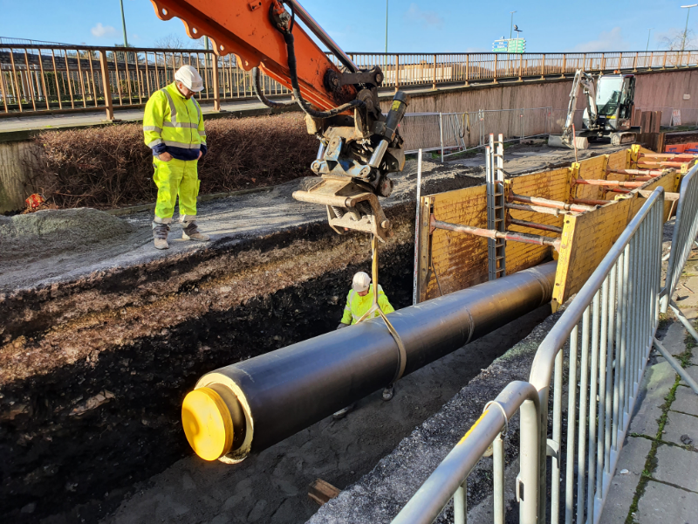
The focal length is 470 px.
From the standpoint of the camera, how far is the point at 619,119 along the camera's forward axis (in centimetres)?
1959

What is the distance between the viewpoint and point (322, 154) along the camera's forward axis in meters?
3.58

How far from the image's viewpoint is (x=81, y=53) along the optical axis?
942 centimetres

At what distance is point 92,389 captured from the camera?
14.4 ft

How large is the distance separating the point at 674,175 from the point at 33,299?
9694 mm

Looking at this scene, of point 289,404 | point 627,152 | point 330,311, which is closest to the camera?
point 289,404

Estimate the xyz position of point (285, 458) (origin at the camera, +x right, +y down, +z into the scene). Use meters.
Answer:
(-0.65, 2.01, 4.82)

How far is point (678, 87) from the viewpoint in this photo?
30672 mm

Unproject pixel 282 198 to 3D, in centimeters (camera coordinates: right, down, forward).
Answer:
(-128, -121, 902)

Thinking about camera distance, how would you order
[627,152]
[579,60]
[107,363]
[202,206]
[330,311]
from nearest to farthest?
[107,363] < [330,311] < [202,206] < [627,152] < [579,60]

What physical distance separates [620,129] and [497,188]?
16201 millimetres

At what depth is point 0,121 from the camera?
882 centimetres

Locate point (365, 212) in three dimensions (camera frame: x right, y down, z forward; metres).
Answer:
(0.12, -0.36, 3.45)

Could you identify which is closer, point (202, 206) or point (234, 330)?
point (234, 330)

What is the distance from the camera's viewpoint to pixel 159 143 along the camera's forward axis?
16.8ft

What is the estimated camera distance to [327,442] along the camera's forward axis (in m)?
5.01

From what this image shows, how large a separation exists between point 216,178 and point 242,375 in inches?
282

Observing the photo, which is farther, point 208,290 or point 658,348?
point 208,290

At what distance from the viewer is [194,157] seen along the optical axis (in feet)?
18.0

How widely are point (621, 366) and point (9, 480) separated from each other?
4.68 m

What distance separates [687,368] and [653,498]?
132 cm

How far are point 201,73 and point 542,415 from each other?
12.5 metres

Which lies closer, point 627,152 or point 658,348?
point 658,348
